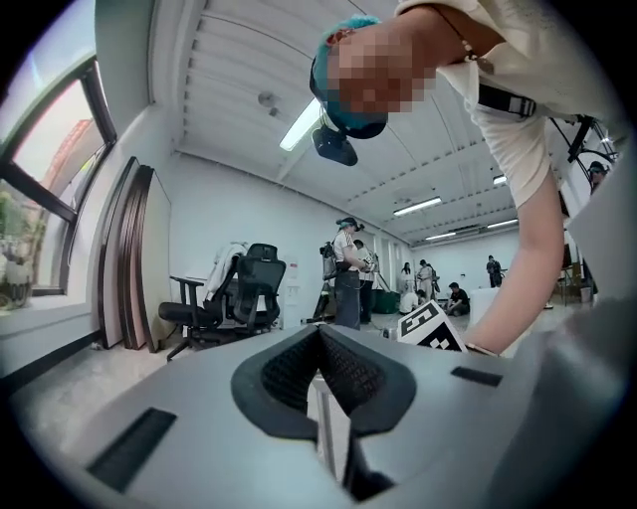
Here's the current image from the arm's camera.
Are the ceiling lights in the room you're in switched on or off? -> The ceiling lights are switched on.
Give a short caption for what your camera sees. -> Person leaning over a gripper in a white workroom
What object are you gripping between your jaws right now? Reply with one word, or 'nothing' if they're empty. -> Nothing
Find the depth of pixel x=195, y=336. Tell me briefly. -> The range from the camera to pixel x=195, y=336 is 1.14 metres.
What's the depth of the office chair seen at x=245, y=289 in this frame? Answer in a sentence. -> The camera sees the office chair seen at x=245, y=289 at a depth of 1.45 metres.
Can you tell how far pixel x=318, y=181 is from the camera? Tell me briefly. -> By my estimate, pixel x=318, y=181 is 3.31 metres from the camera.
